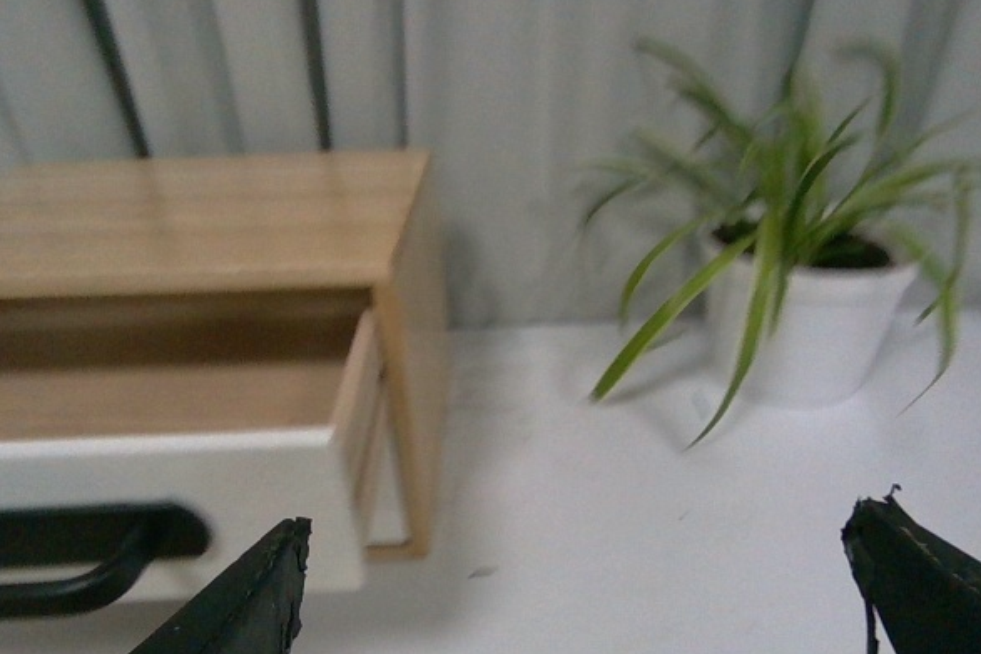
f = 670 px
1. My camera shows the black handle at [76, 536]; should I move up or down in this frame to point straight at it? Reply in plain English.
Move the hand down.
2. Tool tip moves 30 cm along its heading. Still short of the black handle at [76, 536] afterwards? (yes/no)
No
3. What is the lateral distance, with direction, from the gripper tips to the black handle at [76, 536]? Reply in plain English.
That's 16.4 cm to the left.
